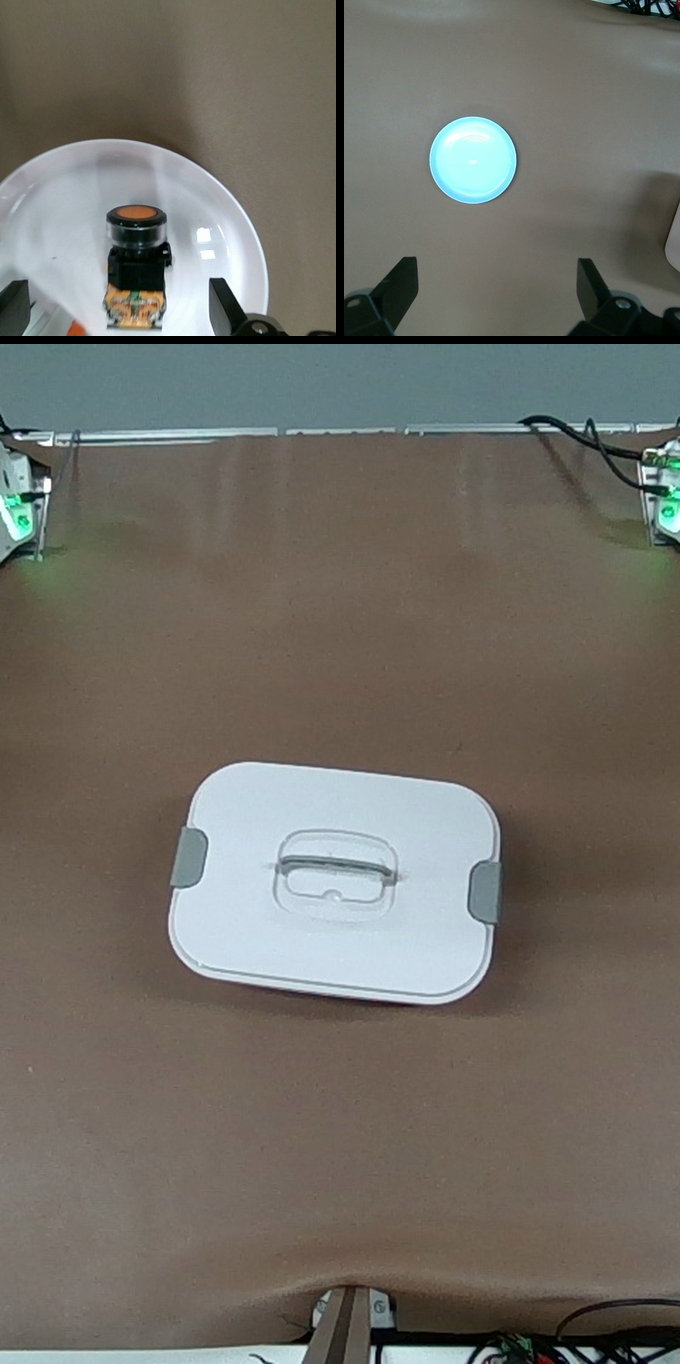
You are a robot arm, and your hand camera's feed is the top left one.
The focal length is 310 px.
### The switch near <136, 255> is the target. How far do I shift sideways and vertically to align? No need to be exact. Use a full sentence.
Pointing the fingers straight at the switch near <136, 255> calls for a shift of 9 mm right and 15 mm up.

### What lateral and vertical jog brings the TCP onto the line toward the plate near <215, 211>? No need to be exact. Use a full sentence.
The sideways and vertical offset from the gripper's axis to the plate near <215, 211> is 57 mm right and 34 mm up.

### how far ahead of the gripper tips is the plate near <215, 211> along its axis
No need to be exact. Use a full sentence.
Moving straight along its axis, the tool tip reaches the level of the plate near <215, 211> after 23 mm.

